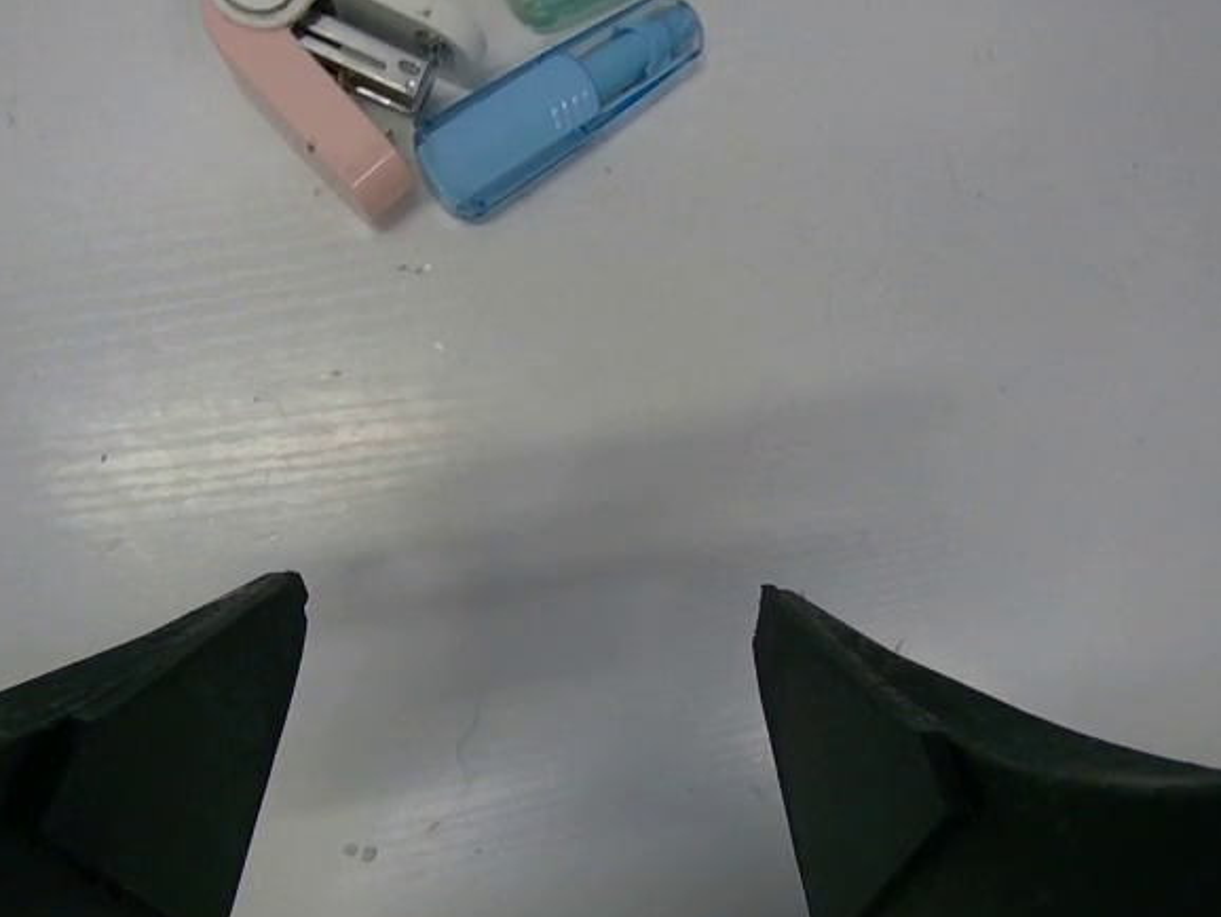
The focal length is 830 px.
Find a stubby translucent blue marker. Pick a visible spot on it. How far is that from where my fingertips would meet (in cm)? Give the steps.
Where the fingertips would meet: pixel (523, 601), depth ≈ 14.9 cm
Stubby translucent blue marker: pixel (503, 136), depth ≈ 21.1 cm
Ahead = object depth − fingertip depth = 21.1 − 14.9 = 6.2 cm
Right of the fingertips ≈ -0.8 cm
Down from the fingertips ≈ -11.2 cm
Straight-line distance = √(ahead² + right² + down²) = √(6.2² + (-0.8)² + (-11.2)²) = 12.8 cm
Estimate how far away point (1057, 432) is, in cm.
24.7
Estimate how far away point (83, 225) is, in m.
0.21
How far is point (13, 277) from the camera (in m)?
0.21
